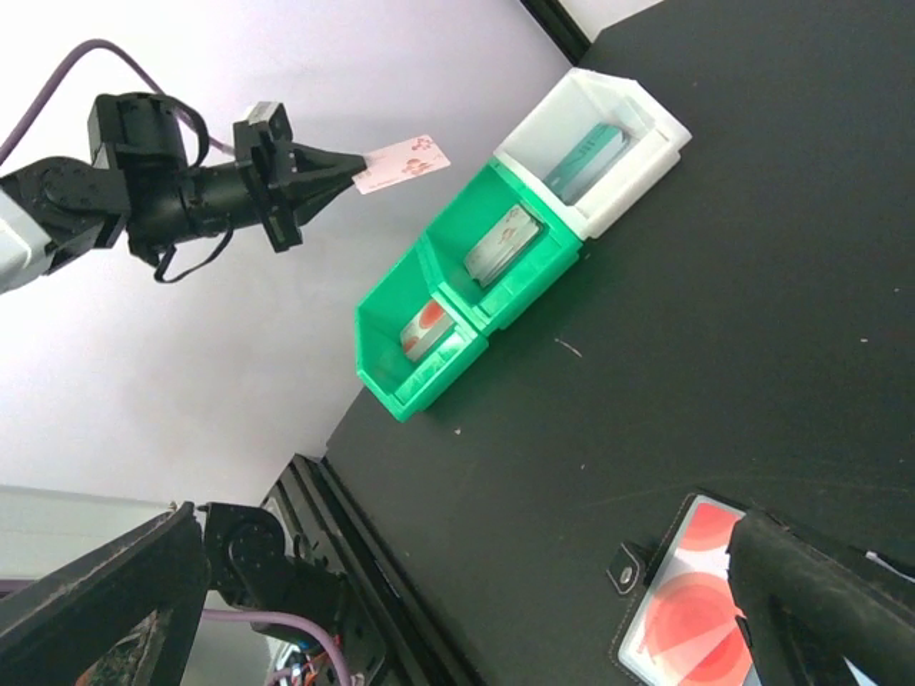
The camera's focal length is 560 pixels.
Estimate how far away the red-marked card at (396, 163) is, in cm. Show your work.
Real span ≈ 8.4 cm
Opposite edges: (354, 178), (439, 149)
Apparent span = √((439 - 354)² + (178 - 149)²) = 90 px
Distance from the camera = focal length · real span / apparent span = 560 · 8.4 / 90 = 52.3 cm
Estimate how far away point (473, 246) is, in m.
0.647
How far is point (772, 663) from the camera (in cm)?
8.1
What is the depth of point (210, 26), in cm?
64.3
